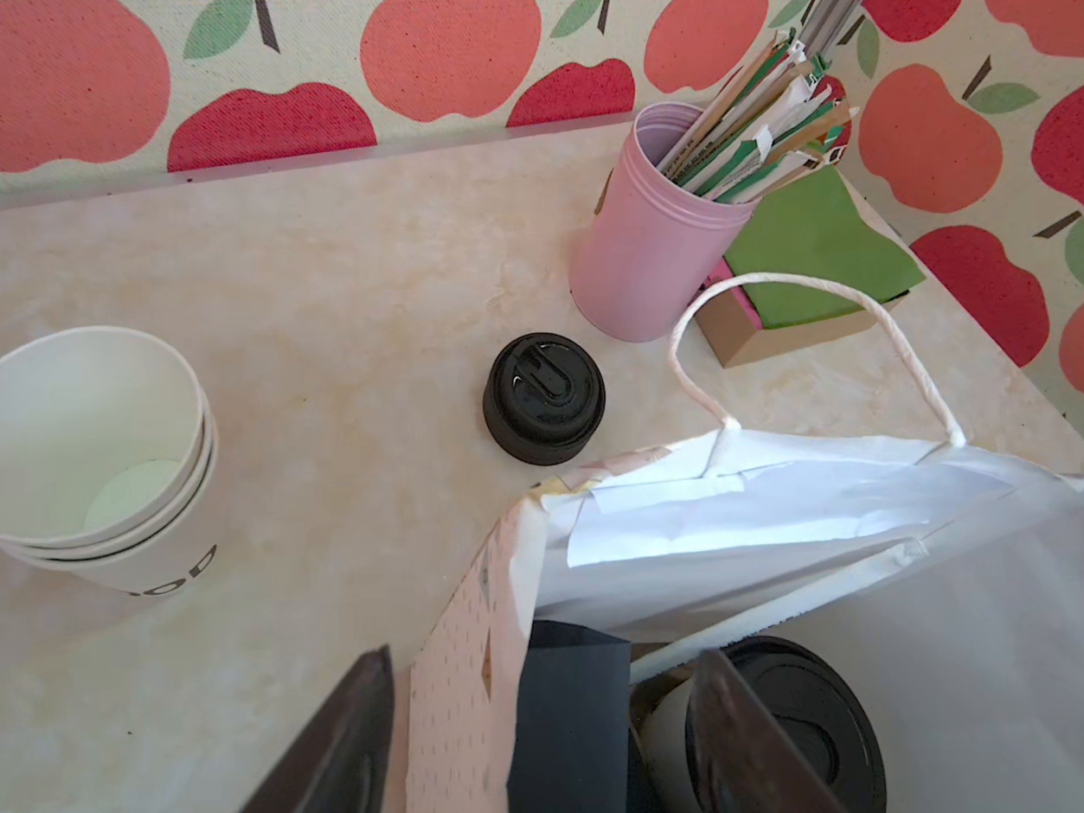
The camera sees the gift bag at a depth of 19.2 cm.
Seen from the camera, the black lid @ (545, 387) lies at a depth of 41.9 cm.
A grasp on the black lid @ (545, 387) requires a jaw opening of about 8.5 cm.
